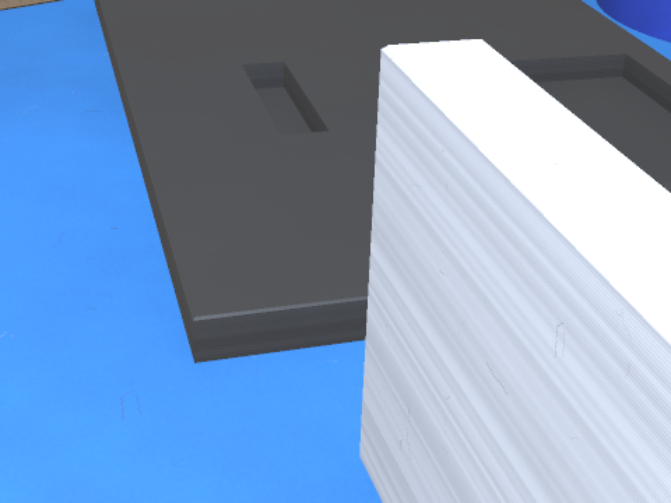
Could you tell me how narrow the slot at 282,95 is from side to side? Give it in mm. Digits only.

12

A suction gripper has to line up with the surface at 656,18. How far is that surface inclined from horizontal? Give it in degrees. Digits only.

90

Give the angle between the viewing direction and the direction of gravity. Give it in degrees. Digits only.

60

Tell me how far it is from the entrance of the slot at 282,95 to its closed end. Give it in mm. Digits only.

8

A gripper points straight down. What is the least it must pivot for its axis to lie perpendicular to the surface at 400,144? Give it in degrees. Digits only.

90

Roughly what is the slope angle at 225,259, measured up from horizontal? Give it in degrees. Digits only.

0

